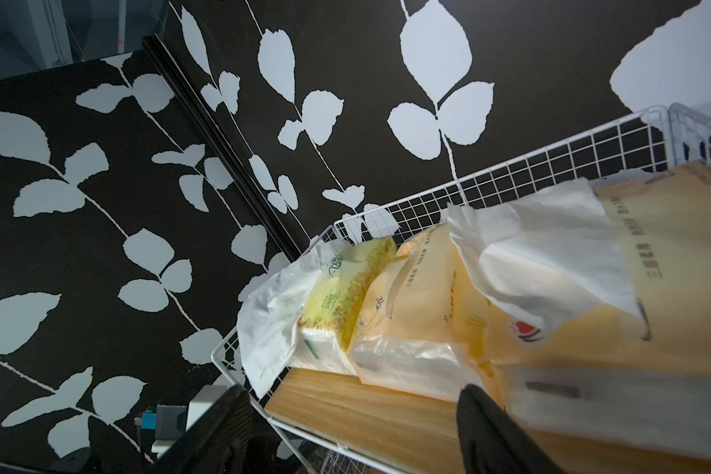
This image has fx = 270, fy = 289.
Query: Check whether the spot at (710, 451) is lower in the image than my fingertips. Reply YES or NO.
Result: YES
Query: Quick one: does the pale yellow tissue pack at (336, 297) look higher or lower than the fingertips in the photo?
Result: higher
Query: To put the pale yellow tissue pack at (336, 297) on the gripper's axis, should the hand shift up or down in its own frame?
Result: down
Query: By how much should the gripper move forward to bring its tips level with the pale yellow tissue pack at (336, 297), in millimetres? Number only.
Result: 111
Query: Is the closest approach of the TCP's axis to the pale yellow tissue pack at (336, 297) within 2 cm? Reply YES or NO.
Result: NO
